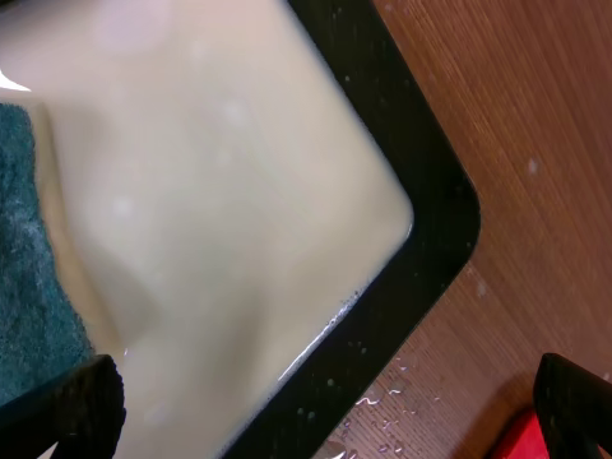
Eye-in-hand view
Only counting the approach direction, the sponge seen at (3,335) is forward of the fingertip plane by 26 mm.
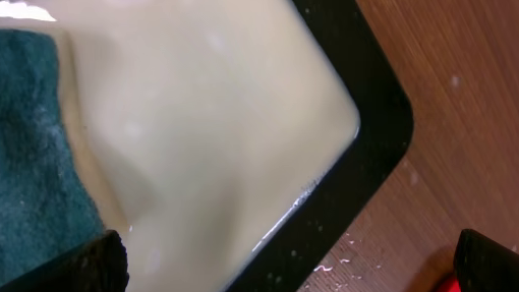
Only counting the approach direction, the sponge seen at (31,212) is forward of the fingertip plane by 26 mm.
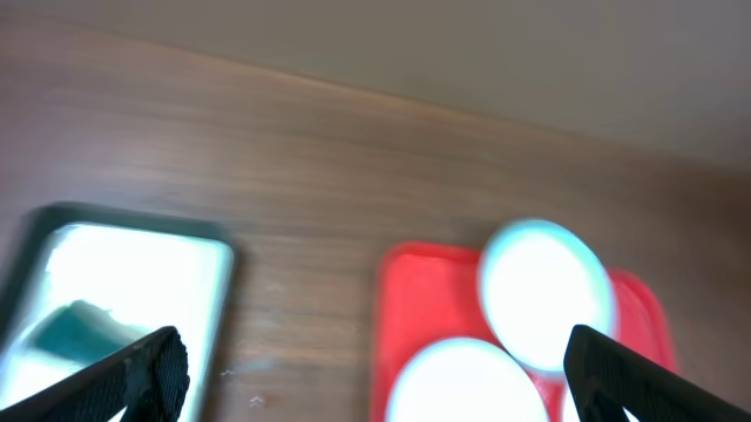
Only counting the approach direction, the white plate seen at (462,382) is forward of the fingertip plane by 231 mm.
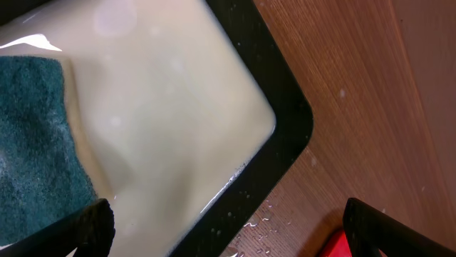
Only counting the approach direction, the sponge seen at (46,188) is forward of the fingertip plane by 27 mm.
